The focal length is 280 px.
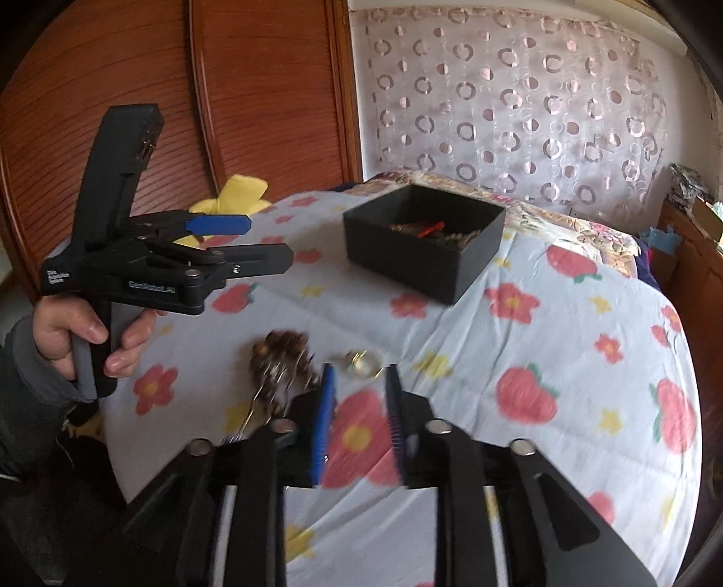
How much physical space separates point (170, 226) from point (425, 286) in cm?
21.8

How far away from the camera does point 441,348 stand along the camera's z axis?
20.0 cm

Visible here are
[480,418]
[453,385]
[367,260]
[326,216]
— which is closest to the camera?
[480,418]

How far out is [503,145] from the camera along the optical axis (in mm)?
1533

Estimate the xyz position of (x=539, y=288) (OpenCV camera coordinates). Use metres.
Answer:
(0.182, -0.016, 0.240)

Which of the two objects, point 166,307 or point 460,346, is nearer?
point 166,307

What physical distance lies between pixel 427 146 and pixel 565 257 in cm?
197.9

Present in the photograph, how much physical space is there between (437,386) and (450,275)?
0.089 metres

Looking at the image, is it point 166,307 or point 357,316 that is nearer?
point 166,307

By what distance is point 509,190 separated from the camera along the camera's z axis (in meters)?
1.711

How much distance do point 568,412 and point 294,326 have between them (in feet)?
0.742

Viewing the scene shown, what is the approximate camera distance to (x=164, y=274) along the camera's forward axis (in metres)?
0.103

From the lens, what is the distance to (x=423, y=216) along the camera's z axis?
334 millimetres

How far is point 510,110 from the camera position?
1336 mm

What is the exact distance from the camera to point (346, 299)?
0.253 m

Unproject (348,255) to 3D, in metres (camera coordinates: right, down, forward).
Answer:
(-0.013, -0.052, 0.294)

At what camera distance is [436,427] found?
75mm
